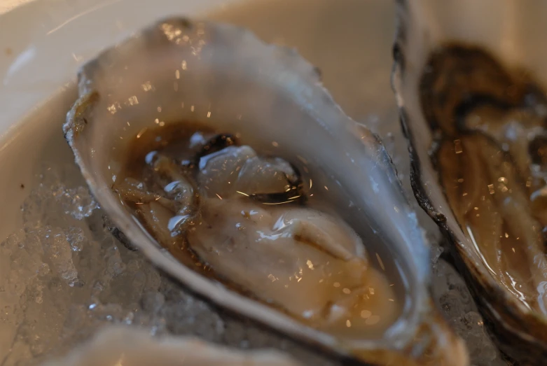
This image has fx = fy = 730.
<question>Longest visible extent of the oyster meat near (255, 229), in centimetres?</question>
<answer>5.5 centimeters</answer>
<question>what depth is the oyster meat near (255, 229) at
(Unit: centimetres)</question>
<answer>12.7 centimeters</answer>
